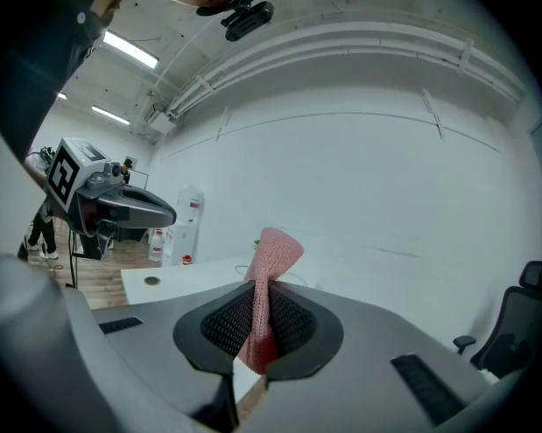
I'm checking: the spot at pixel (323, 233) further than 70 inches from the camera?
nope

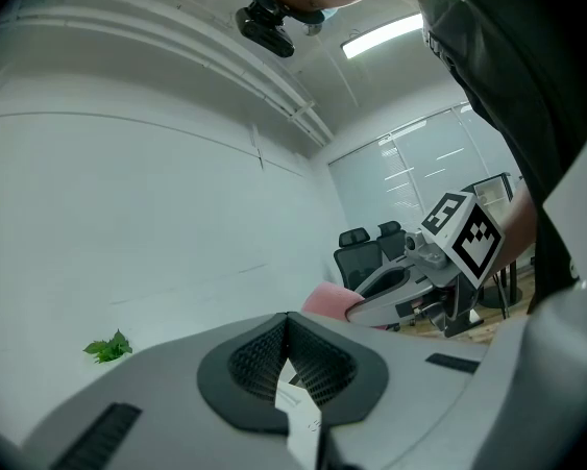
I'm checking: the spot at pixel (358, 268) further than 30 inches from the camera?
yep

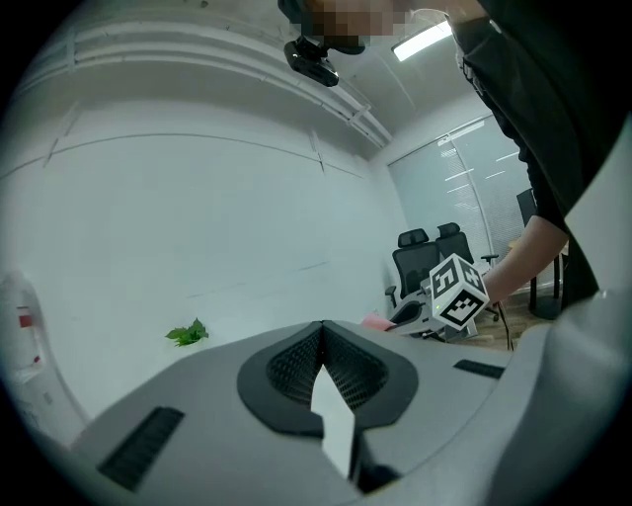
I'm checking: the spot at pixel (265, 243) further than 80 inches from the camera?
nope

